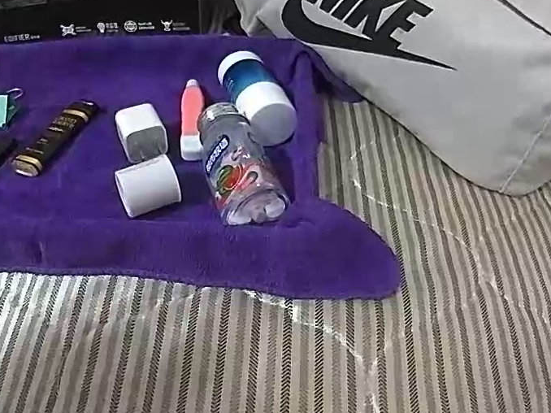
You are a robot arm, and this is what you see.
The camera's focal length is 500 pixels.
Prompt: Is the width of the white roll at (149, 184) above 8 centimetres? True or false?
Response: False

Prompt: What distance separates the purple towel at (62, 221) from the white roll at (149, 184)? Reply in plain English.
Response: Looks like 5.4 centimetres.

